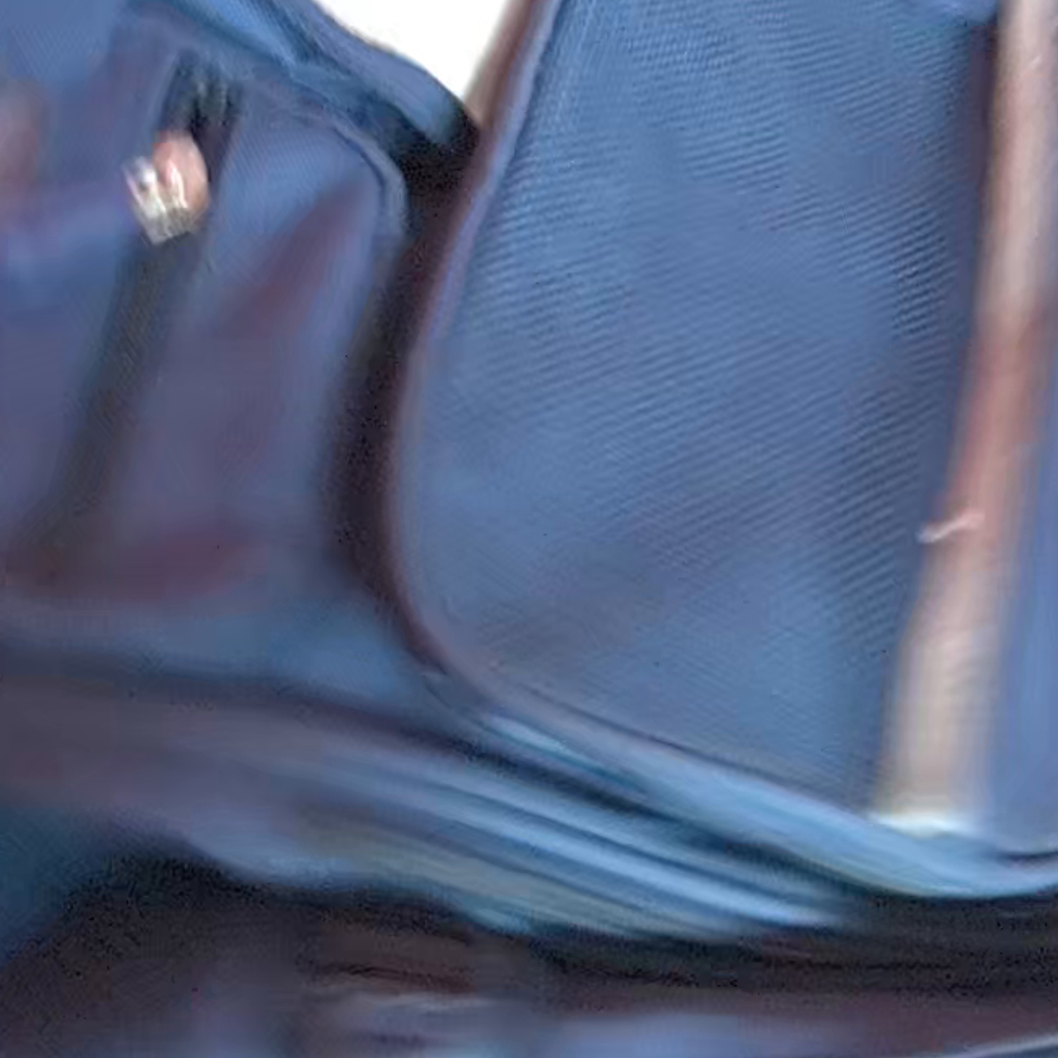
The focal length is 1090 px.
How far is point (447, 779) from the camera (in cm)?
18.1
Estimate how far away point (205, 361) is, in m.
0.188
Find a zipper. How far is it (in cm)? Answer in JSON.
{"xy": [202, 109], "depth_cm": 20.1}
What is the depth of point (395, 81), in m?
0.215
